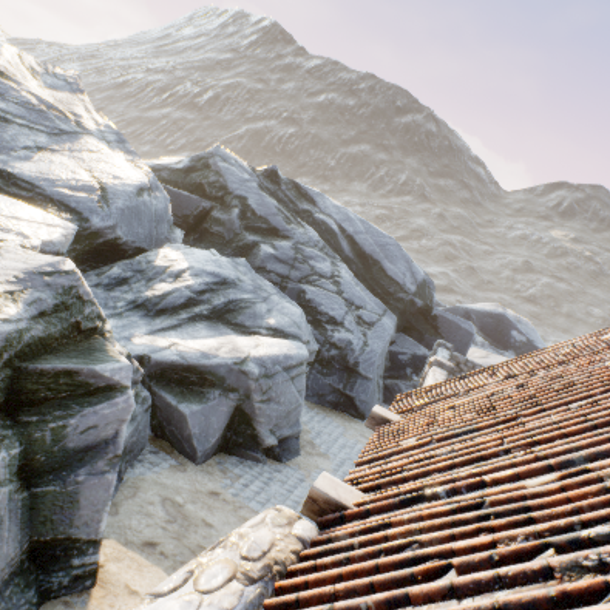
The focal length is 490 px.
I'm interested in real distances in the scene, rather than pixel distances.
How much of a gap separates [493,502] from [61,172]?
495 inches

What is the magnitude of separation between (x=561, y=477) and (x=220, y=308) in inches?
417

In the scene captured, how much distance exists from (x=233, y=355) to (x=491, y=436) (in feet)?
23.0

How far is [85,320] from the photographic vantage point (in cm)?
682

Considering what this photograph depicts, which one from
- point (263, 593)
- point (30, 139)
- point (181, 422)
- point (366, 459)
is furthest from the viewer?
point (30, 139)

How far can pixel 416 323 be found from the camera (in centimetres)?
2234

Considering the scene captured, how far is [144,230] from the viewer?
45.3ft

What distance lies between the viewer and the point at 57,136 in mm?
13759

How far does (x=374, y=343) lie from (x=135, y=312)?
29.4 feet

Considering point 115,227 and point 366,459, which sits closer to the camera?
point 366,459

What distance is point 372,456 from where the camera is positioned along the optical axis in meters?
5.37

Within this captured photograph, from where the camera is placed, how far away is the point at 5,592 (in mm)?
5312

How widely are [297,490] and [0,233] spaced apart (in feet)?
24.5

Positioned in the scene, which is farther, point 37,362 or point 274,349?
point 274,349

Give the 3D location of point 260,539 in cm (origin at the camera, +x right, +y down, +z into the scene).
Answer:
(-30, 156, 339)

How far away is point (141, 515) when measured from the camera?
7927 mm

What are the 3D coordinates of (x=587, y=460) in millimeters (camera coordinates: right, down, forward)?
(1868, 1023, 3351)

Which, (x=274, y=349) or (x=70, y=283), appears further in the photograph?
(x=274, y=349)

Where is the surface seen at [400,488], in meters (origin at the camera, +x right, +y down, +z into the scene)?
(0.75, 1.44, 4.01)

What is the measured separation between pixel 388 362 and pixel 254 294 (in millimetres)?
8261

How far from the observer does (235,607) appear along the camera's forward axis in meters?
2.81

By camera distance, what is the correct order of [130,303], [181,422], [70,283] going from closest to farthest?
[70,283]
[181,422]
[130,303]

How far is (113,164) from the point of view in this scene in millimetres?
14232
